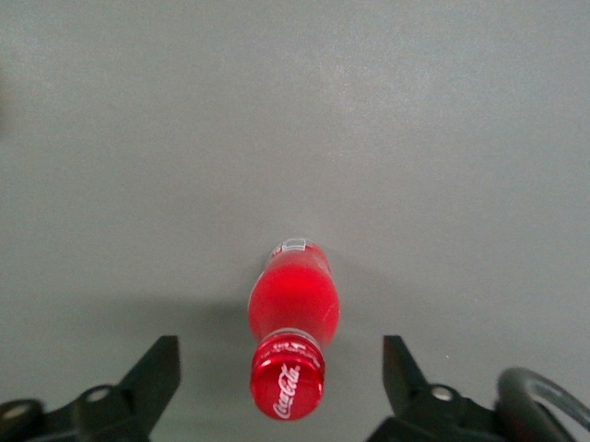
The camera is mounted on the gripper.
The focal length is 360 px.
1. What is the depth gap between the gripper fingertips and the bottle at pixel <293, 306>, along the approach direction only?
About 1 centimetre along the axis.
